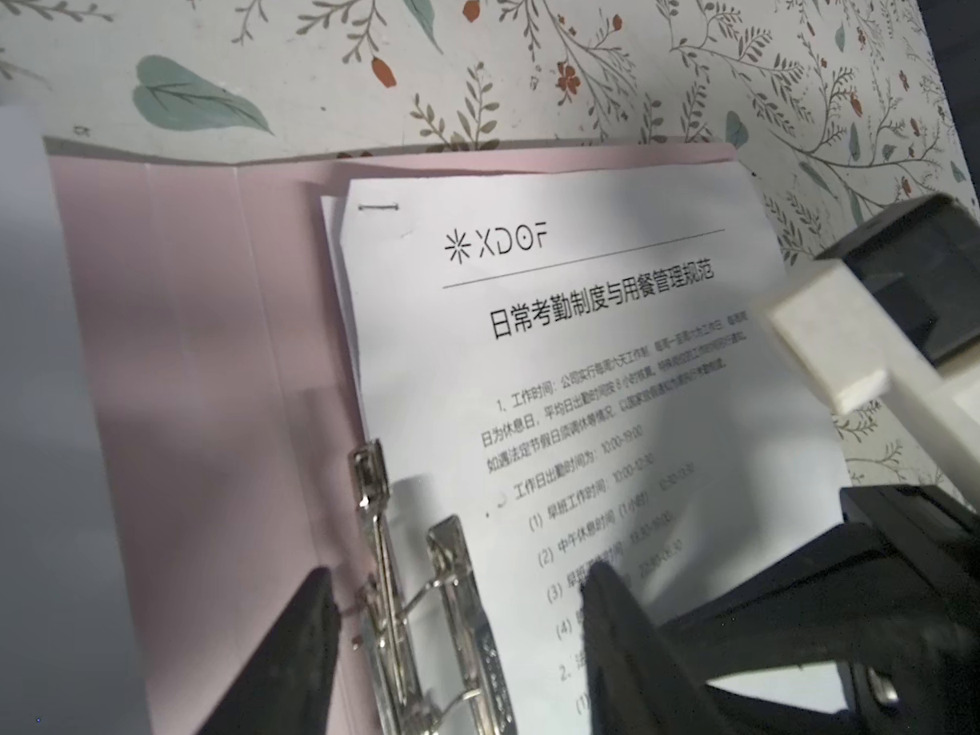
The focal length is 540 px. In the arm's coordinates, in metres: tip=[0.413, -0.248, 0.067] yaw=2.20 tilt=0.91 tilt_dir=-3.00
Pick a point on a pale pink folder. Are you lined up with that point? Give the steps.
Pale pink folder: pixel (198, 252)
Going straight down, the gripper lands at: (360, 565)
Error right in the image ≈ -0.043 m
Error up in the image ≈ 0.066 m
Image right, in the arm's axes = (cos(yaw), sin(yaw)) = (cos(2.20), sin(2.20)) = (-0.589, 0.808)
Image up, in the arm's axes = (-sin(yaw), cos(yaw)) = (-0.808, -0.589)
Move = error right × image right + error up × image up = -0.043 × (-0.589, 0.808) + 0.066 × (-0.808, -0.589) = (-0.028, -0.074) m
Target = tip + move = (0.413, -0.248) + (-0.028, -0.074) = (0.385, -0.322) m
Distance to move = √((-0.028)² + (-0.074)²) = 0.079 m
Lined up (within 0.02 m)? 0.079 ≥ 0.02, so no
